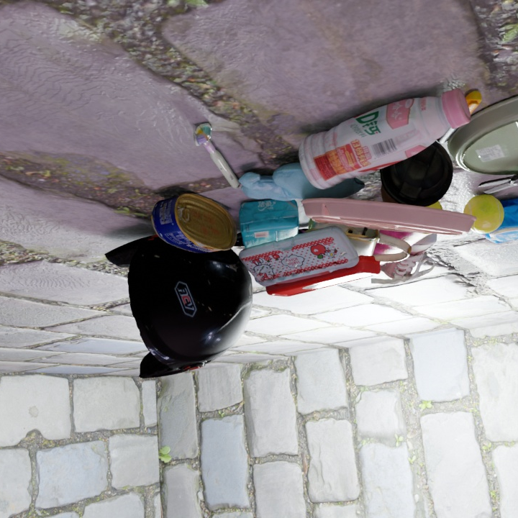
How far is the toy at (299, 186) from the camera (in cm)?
89.1
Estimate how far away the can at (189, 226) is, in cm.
98.6
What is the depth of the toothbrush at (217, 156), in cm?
83.6
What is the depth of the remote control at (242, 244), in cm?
115.7
